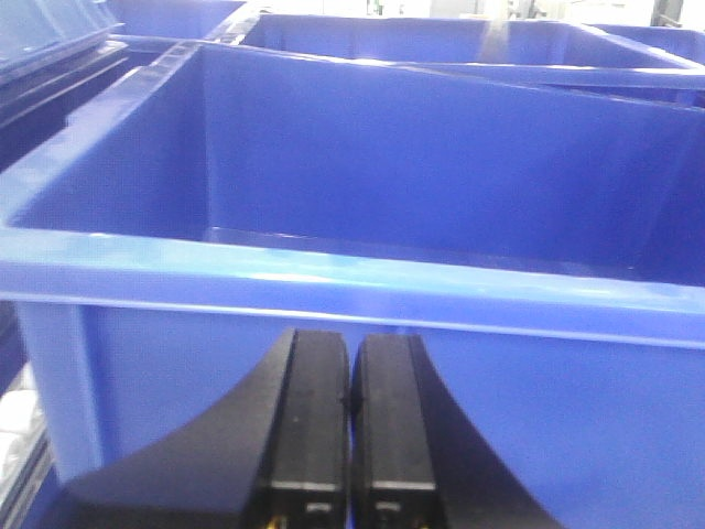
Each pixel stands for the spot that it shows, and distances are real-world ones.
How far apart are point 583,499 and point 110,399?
20.1 cm

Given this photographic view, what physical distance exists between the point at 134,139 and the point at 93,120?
0.042 m

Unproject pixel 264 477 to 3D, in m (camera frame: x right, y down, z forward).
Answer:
(-0.009, 0.030, 0.069)

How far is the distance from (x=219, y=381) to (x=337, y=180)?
31.4cm

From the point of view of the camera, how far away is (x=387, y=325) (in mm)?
162

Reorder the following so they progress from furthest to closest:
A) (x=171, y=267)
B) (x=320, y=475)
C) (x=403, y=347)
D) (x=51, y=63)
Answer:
(x=51, y=63), (x=171, y=267), (x=403, y=347), (x=320, y=475)

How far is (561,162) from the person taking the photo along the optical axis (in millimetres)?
503

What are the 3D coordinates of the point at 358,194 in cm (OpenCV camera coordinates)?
(1.7, -4.0, 47.7)

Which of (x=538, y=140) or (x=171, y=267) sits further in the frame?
(x=538, y=140)

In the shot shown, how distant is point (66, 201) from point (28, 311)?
2.44 inches

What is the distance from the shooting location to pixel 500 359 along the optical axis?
0.587ft

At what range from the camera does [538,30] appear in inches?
35.53

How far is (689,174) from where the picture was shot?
52.0cm

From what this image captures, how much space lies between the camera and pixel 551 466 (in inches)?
8.63

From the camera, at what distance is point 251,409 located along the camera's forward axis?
0.083 metres

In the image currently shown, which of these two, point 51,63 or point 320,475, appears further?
point 51,63

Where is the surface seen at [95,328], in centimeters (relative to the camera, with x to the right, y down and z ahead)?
(-7.6, 2.7, 16.9)

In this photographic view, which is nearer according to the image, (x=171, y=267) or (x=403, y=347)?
(x=403, y=347)

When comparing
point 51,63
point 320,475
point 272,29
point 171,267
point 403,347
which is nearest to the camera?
point 320,475

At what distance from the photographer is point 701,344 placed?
176 millimetres

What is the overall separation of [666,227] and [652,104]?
0.119 metres

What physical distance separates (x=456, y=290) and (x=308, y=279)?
0.047 metres

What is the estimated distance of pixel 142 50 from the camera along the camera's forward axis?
2.233ft
